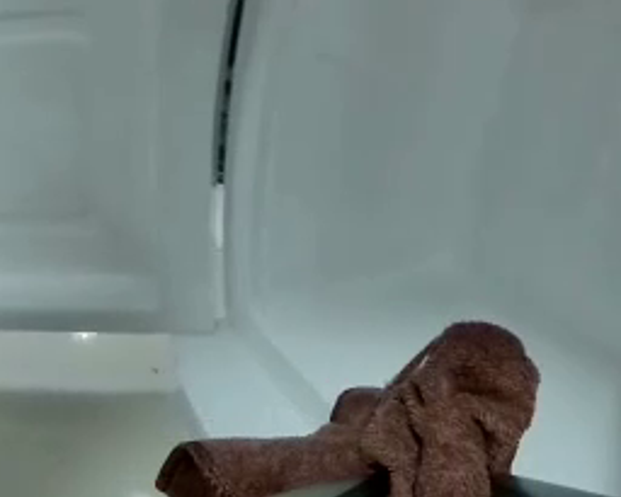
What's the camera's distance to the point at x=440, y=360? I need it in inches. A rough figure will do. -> 4 in.
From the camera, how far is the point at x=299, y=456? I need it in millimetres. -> 102 mm.
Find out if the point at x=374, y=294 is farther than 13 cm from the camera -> Yep.
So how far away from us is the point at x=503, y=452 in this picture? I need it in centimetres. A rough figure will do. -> 8 cm.
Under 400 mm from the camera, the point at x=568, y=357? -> Yep.
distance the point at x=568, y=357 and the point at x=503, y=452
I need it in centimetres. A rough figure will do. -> 15 cm.
